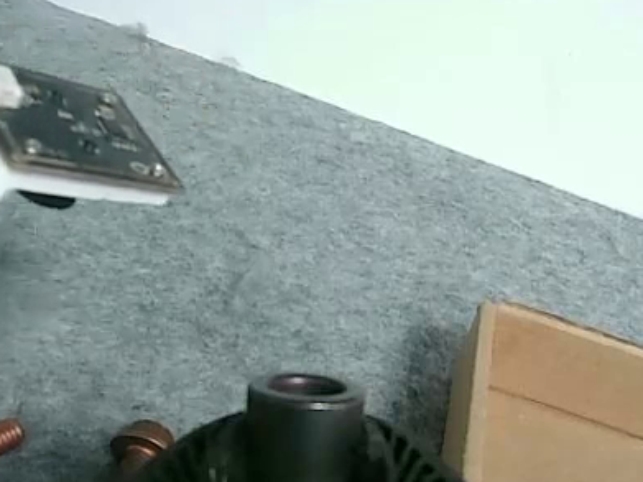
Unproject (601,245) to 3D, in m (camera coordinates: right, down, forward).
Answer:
(0.154, 0.003, 0.406)

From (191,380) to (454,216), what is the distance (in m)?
0.19

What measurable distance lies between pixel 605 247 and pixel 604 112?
7.9cm

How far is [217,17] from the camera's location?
46.6cm

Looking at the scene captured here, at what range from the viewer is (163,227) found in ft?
1.09

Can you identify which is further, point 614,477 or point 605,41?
point 605,41

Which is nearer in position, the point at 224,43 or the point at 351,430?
the point at 351,430

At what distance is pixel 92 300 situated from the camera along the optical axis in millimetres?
285

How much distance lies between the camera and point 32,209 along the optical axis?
0.32m

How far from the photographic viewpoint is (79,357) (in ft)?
0.86

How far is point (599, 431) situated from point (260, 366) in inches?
5.39

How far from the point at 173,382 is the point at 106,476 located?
4.4 cm

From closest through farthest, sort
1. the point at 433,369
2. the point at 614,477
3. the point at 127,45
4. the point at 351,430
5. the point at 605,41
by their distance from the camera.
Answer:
the point at 351,430, the point at 614,477, the point at 433,369, the point at 605,41, the point at 127,45

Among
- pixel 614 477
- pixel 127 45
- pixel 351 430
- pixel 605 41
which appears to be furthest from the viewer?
pixel 127 45

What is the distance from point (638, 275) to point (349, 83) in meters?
0.20

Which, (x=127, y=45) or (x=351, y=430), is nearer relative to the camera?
(x=351, y=430)

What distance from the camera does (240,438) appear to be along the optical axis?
0.12m

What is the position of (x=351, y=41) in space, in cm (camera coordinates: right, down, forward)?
(1.8, -11.7, 44.9)

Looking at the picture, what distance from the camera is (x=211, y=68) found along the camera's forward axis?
0.47 metres

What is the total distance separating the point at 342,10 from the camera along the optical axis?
44.1 cm

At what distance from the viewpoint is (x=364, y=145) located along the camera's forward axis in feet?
1.43

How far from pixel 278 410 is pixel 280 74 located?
38.1 cm

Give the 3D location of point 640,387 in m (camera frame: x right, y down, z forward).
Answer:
(0.122, 0.056, 0.277)
